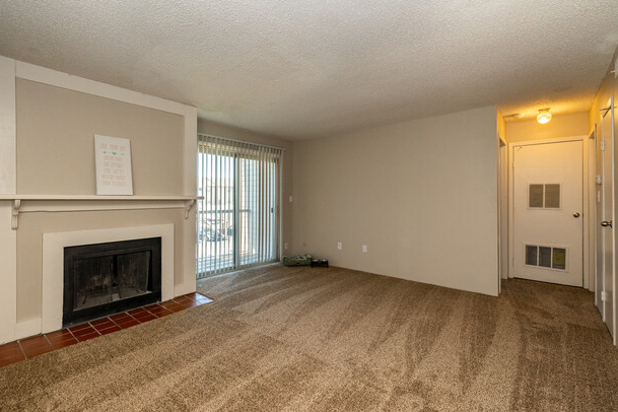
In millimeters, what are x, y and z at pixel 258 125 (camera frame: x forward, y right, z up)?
(4568, -772, 1229)

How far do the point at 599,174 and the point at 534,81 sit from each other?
1253mm

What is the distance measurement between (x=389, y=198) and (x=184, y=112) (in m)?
3.07

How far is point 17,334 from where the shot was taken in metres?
2.53

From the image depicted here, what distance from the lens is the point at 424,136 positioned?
13.8 feet

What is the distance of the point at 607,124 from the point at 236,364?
3.66 m

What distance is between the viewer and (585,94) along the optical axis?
3223 millimetres

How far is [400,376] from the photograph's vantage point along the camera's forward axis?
2025 millimetres

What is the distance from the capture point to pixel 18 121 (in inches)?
98.8

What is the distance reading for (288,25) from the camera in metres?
1.95

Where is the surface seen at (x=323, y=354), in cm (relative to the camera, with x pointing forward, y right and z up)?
(231, 11, -113)

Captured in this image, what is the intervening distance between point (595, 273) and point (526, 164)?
1.62 metres

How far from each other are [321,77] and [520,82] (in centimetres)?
192

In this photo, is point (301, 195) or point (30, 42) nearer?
point (30, 42)

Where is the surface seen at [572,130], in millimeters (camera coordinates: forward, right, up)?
(3983, 3499, 1005)

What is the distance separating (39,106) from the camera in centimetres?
261

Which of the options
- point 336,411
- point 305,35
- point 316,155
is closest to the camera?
point 336,411

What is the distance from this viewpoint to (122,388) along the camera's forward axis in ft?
6.28

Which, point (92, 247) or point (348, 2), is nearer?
point (348, 2)

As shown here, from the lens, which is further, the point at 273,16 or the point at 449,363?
the point at 449,363

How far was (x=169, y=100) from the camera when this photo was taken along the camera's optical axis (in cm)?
350

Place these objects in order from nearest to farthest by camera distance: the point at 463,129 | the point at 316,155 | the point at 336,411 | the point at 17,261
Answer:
the point at 336,411 < the point at 17,261 < the point at 463,129 < the point at 316,155

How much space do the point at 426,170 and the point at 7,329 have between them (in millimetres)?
4706
